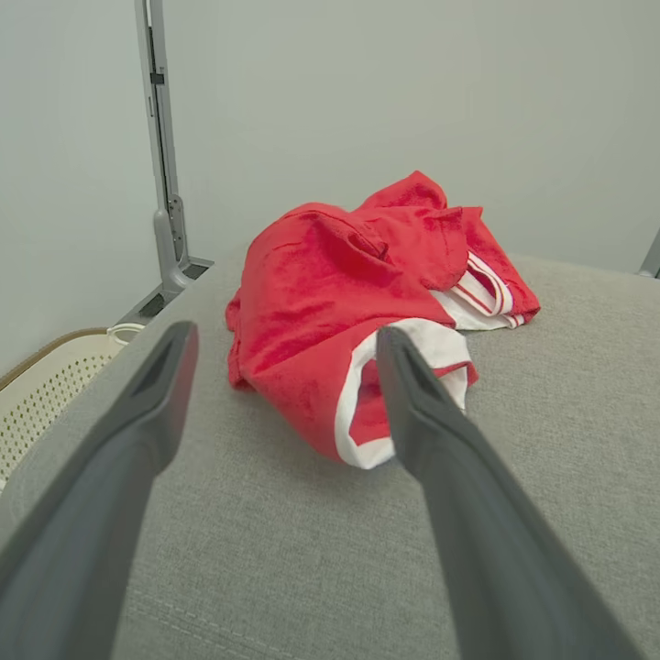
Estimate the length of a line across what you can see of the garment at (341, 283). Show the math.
Physical size ≈ 17.0 cm
Endpoints: (268, 227), (470, 384)
Size in the image = sqrt((470 - 268)^2 + (384 - 227)^2) = 256 px
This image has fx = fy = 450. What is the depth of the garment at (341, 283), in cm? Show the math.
Distance from the camera = focal length * physical size / size in the image = 450 * 17.0 / 256 = 29.9 cm
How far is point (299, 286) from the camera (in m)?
0.278
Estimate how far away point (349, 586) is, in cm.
22.4
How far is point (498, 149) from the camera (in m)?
0.779
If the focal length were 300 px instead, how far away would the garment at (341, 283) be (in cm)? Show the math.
Distance from the camera = focal length * physical size / size in the image = 300 * 17.0 / 256 = 19.9 cm
